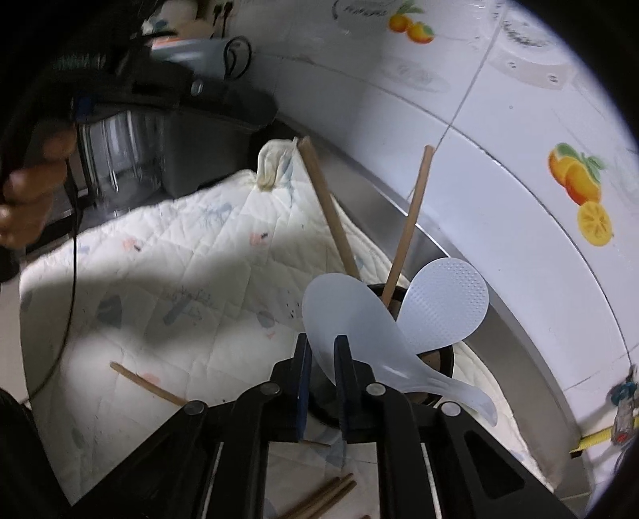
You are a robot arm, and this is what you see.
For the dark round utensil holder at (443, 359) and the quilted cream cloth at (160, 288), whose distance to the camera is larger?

quilted cream cloth

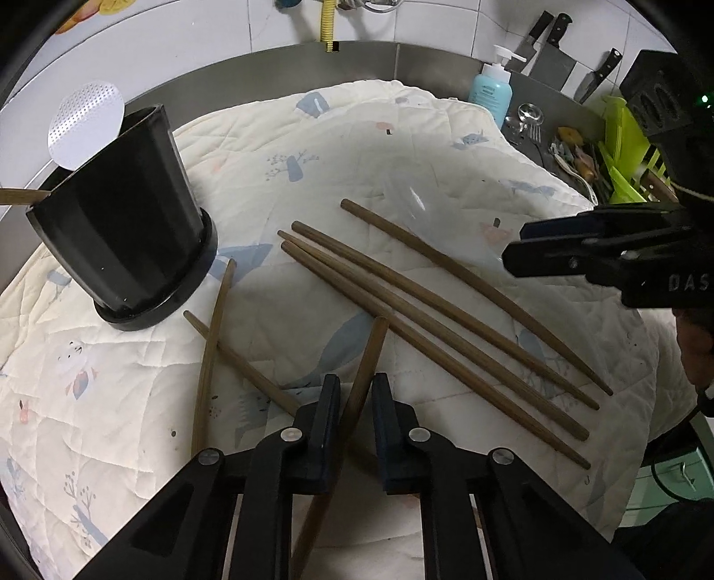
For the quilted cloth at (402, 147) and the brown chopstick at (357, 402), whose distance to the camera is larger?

quilted cloth

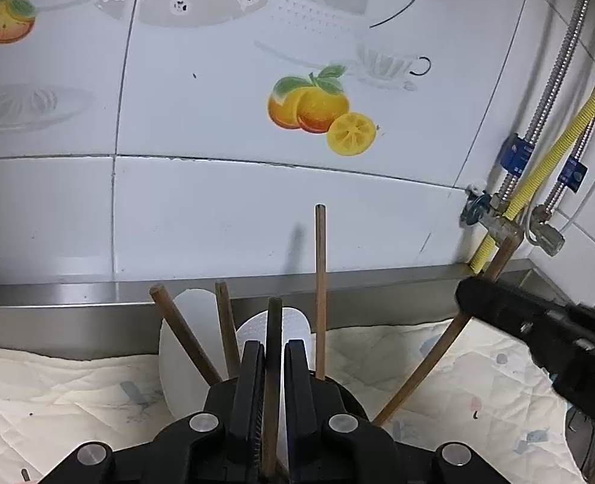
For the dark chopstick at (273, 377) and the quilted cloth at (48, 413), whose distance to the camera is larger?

quilted cloth

